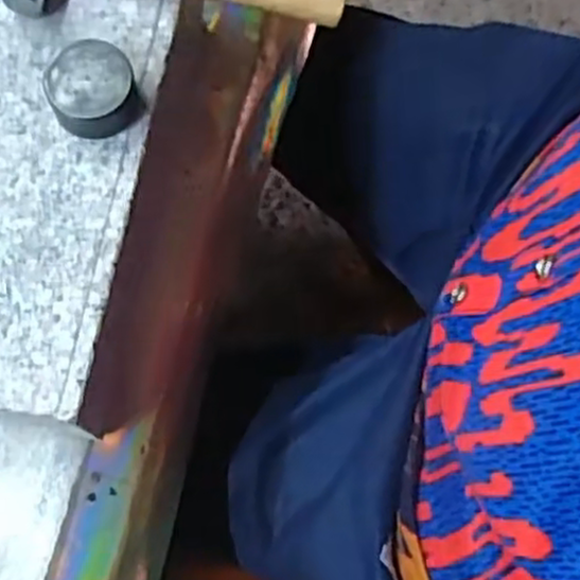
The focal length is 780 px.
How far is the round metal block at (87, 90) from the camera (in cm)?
34.3
